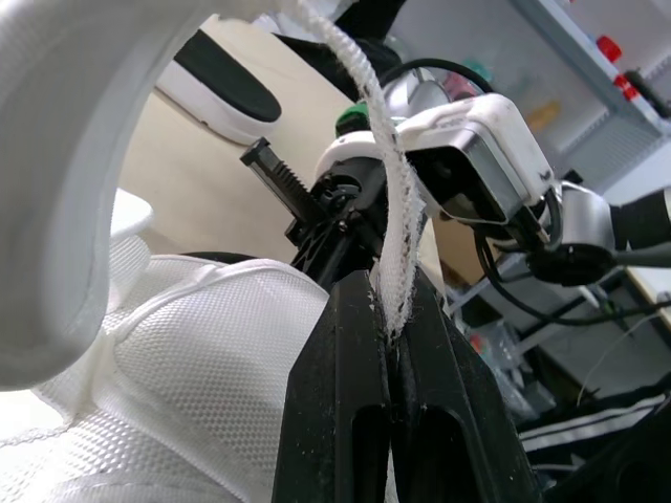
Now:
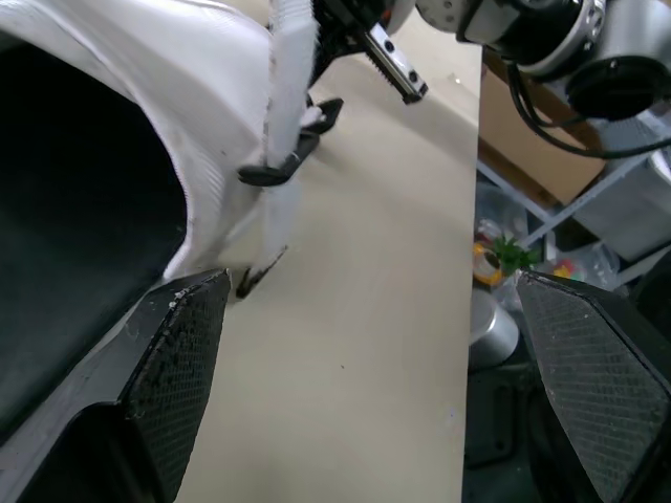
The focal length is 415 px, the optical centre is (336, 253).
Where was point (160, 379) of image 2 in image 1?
on the gripper
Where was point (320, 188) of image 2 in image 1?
hidden
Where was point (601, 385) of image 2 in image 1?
on the gripper
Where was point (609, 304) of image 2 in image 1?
on the gripper
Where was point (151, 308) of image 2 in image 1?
on the gripper
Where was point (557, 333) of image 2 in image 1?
on the gripper
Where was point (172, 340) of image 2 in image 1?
on the gripper
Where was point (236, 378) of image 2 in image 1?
out of view
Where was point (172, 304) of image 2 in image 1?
on the gripper
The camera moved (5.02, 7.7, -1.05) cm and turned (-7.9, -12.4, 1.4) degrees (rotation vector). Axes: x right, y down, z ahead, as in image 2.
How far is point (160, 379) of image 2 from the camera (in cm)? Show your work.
Match in image 1: it moves with the camera, so can't triangulate
Estimated depth ≈ 6.3 cm
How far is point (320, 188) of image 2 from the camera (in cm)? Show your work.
Match in image 1: hidden, so can't triangulate
Estimated depth ≈ 20.7 cm
